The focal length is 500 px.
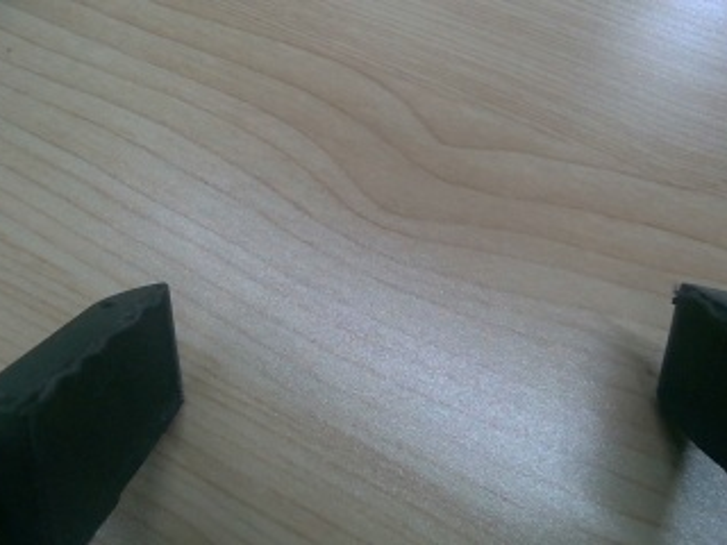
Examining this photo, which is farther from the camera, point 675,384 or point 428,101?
point 428,101

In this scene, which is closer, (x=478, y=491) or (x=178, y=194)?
(x=478, y=491)

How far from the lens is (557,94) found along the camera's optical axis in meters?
0.131

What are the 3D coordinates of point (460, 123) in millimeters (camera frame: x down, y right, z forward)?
(-38, 25, 126)

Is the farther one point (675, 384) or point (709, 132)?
point (709, 132)

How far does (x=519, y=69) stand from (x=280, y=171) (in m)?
0.072

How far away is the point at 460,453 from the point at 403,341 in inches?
0.94

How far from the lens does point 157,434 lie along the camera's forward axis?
0.257ft

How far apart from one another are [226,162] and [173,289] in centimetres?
3.5

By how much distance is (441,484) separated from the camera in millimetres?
90

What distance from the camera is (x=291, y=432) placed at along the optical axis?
9.4 cm

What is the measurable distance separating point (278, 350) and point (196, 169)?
52 millimetres

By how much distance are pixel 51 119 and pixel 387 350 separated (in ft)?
0.352

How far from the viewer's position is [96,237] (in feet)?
0.373

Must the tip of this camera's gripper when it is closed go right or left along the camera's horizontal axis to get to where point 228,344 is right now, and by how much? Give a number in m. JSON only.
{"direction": "left", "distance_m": 0.039}

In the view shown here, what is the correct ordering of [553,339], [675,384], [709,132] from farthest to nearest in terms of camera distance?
1. [709,132]
2. [553,339]
3. [675,384]

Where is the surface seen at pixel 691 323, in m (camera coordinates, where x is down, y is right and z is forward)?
(0.008, 0.051, 0.075)

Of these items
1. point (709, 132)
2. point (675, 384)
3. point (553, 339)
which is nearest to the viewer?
point (675, 384)

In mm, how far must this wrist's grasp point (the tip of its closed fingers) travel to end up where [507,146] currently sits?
47

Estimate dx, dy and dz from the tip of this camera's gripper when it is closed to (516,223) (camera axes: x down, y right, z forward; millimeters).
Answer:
(-18, 24, 1)

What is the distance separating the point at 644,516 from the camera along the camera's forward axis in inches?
3.41

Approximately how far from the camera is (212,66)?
0.138 m

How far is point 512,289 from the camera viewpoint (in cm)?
10.6

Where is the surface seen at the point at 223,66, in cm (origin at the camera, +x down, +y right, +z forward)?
(-5.7, -3.9, 13.7)

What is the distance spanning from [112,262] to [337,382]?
0.189 feet

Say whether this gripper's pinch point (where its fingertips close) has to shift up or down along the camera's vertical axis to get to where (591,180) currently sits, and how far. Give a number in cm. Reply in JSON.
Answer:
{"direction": "up", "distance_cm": 2.9}

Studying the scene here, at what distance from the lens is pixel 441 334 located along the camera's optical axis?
0.334ft
